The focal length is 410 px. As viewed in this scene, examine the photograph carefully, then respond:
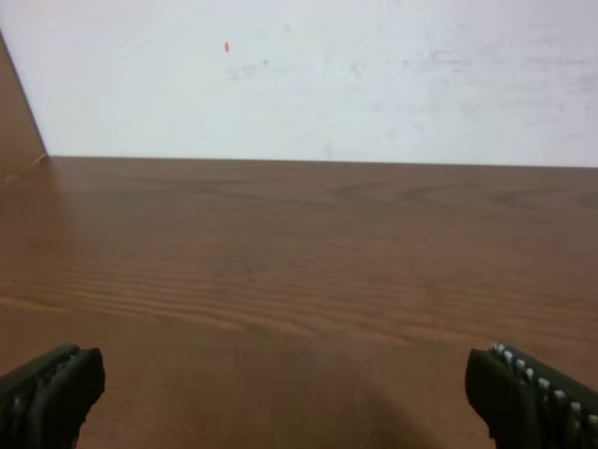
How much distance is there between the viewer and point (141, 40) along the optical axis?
22.75 inches

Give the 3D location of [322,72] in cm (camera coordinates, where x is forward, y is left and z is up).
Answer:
(56.3, -3.2, 21.0)

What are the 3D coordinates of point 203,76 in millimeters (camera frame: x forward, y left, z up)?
(591, 141, 217)

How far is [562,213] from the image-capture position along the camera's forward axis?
472 mm

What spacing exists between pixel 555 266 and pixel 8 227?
618 mm

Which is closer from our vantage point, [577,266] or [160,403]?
[160,403]

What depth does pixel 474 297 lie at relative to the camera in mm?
359

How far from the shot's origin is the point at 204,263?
16.30 inches

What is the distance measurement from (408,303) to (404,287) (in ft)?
0.069

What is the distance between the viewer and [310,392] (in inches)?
11.13

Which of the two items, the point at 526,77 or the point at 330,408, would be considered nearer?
the point at 330,408

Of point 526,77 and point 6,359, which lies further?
point 526,77

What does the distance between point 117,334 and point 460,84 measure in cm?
50.7

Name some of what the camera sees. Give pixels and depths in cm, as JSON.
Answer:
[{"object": "white wall", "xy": [360, 75], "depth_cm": 55.8}]

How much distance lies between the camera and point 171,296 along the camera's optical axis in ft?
1.220

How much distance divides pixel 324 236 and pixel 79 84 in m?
0.475

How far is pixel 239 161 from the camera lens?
63.8 cm

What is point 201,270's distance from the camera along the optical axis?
0.404m
